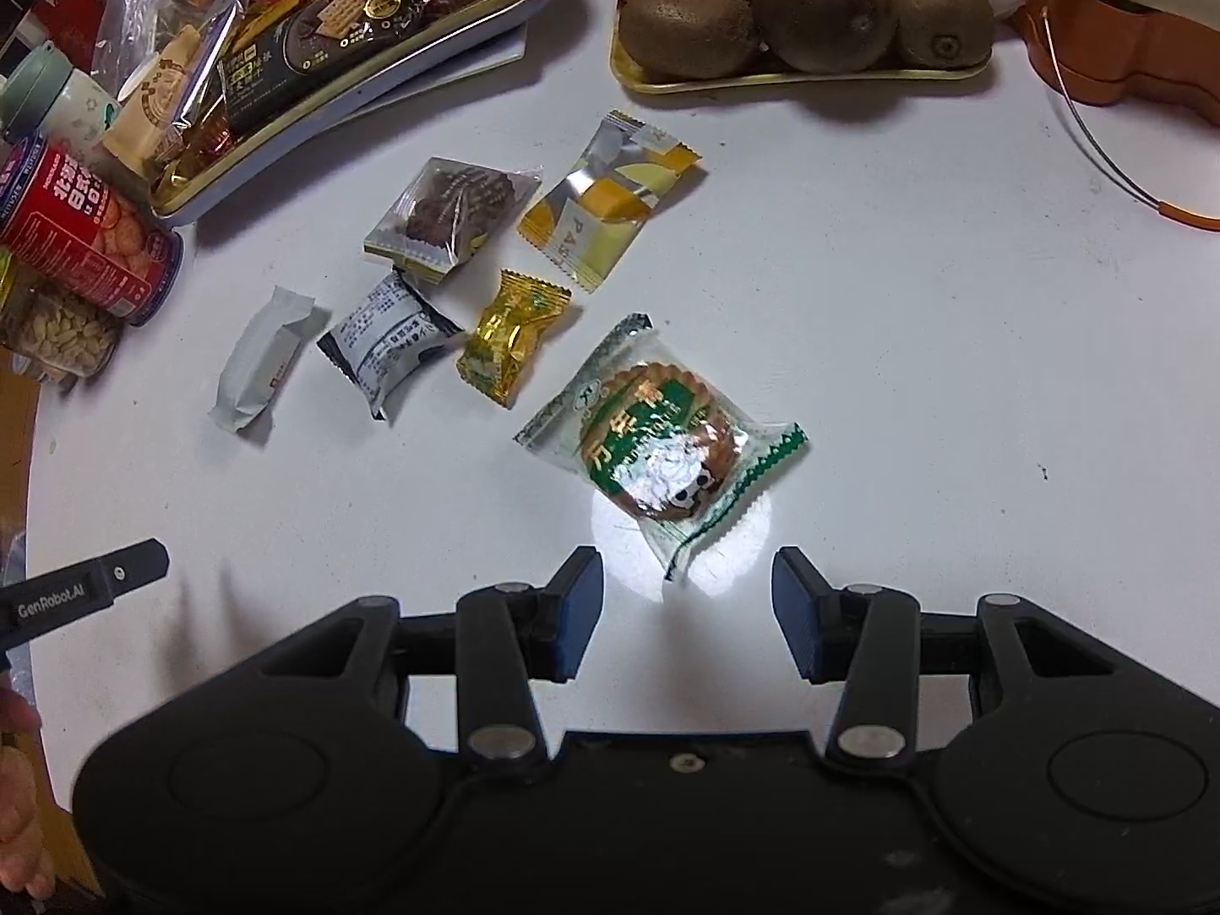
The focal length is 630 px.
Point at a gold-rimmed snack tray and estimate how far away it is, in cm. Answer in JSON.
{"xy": [473, 13], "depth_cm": 26.0}
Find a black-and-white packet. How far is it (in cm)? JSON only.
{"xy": [389, 344], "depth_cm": 23.8}
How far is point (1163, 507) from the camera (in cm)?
19.2
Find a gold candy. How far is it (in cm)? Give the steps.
Location: (510, 334)
Edges: (482, 394), (540, 279)
Span in pixels = √((540 − 482)² + (394 − 279)²) = 129 px
Physical span ≈ 5.2 cm
Depth = focal length × physical span / span in pixels = 630 × 5.2 / 129 = 25.4 cm
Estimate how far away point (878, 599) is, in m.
0.092
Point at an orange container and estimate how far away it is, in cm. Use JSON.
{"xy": [1157, 57], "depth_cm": 21.3}
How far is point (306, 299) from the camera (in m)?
0.270
